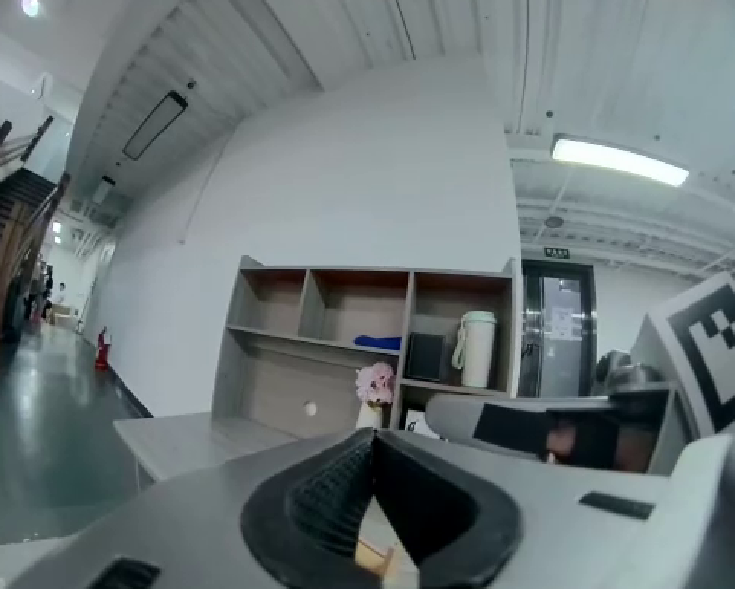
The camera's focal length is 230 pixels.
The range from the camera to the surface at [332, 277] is 73 centimeters.
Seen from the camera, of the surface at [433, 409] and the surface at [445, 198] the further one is the surface at [445, 198].
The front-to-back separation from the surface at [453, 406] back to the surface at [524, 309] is 281 centimeters.
